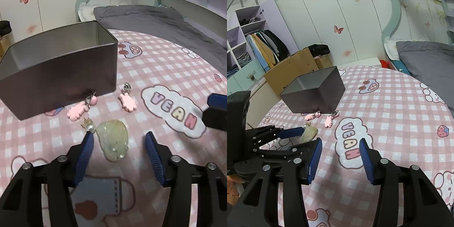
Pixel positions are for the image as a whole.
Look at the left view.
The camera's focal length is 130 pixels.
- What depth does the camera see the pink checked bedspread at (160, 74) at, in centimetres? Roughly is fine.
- 18 centimetres
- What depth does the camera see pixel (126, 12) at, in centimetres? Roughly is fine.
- 90 centimetres
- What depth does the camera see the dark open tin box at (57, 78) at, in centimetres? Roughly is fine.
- 11 centimetres
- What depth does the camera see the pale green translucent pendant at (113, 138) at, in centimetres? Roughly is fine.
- 12 centimetres
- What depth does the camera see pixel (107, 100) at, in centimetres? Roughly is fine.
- 15 centimetres
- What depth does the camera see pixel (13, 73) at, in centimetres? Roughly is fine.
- 8 centimetres
